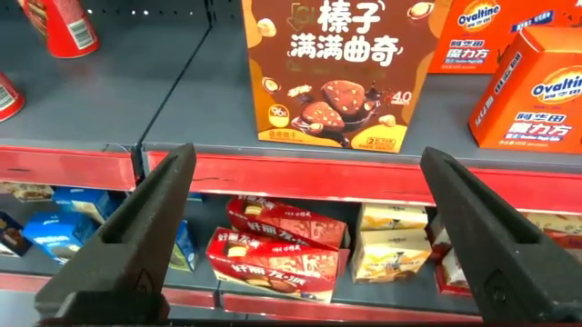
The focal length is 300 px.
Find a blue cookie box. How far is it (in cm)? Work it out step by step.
Position in the image: (57, 230)
Edges: (44, 249), (72, 212)
Size in pixels = sqrt((72 - 44)^2 + (249 - 212)^2) = 46 px
True size: about 9.1 cm
Depth = focal length * true size / size in pixels = 300 * 9.1 / 46 = 59.3 cm
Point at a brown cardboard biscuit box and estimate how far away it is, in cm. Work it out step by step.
Position in the image: (340, 51)
Edges: (251, 76), (425, 76)
Size in pixels = 425 - 251 = 174 px
True size: about 13.4 cm
Depth = focal length * true size / size in pixels = 300 * 13.4 / 174 = 23.1 cm
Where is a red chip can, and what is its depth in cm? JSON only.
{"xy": [57, 16], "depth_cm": 38.6}
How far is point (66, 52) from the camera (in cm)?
41.8
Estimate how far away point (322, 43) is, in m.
0.213
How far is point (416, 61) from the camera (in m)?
0.212
